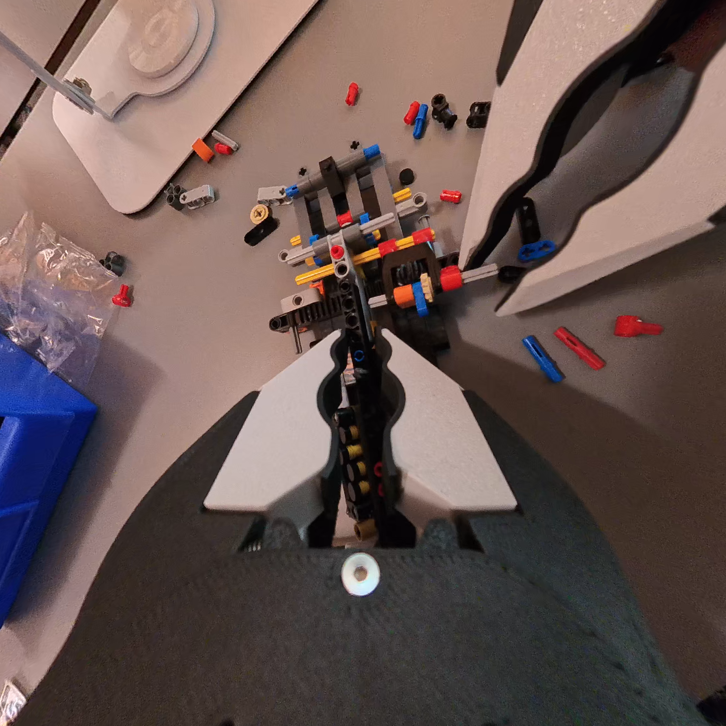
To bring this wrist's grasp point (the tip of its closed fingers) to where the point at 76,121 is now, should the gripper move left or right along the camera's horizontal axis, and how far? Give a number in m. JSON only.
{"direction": "left", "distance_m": 0.235}

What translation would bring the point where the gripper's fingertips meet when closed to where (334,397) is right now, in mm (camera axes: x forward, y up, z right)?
(-48, -27, -10)

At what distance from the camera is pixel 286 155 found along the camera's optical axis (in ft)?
0.636

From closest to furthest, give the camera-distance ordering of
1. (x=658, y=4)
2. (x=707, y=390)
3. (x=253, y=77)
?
(x=658, y=4), (x=707, y=390), (x=253, y=77)

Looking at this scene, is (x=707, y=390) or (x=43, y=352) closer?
(x=707, y=390)

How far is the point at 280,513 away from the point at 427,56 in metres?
0.237

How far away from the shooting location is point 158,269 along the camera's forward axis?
0.711 feet

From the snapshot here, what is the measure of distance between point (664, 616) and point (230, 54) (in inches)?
15.28

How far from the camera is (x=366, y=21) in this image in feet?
0.606

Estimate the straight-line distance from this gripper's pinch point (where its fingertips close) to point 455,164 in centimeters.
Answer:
10.3

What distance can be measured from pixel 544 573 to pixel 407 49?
0.819ft

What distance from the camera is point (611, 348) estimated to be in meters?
0.135

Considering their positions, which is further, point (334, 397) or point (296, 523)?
point (334, 397)

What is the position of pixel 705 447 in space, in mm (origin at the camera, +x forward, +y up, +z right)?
(123, -34, 138)

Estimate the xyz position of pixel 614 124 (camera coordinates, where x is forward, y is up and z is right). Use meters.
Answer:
(0.142, 0.111, 0.117)

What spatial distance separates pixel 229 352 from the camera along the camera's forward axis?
0.635 ft

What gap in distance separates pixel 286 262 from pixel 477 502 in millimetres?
153

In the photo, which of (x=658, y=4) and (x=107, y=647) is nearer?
(x=107, y=647)

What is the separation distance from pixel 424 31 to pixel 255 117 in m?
0.114

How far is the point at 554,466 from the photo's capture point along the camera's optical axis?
138 mm

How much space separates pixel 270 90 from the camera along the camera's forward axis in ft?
0.662

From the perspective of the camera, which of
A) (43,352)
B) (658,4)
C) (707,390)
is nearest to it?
(658,4)

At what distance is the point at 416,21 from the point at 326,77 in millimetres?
58

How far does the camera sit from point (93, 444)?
220 mm

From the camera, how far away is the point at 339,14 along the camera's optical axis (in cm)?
19.1

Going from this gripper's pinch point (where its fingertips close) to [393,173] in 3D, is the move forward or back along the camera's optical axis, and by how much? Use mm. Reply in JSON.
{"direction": "forward", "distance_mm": 20}

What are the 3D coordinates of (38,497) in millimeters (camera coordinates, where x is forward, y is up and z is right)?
(191, -84, -203)
